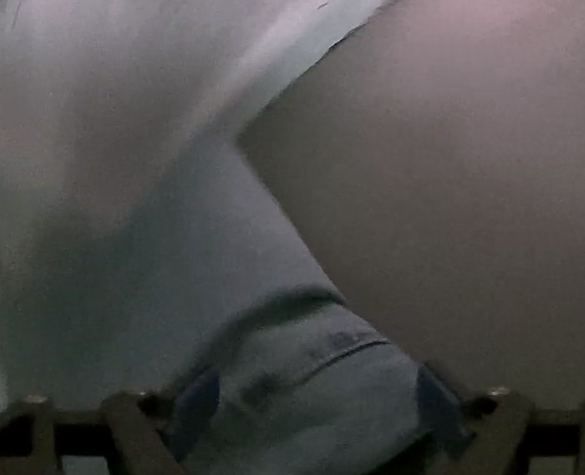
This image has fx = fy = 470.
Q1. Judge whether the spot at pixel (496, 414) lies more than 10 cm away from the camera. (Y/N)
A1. N.

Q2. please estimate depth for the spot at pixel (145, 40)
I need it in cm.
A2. 32.0

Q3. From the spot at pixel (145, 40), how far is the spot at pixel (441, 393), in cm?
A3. 32.0

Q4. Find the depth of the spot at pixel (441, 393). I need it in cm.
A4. 10.3

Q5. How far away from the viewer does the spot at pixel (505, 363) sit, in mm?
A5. 186

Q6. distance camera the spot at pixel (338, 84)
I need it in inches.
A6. 14.2

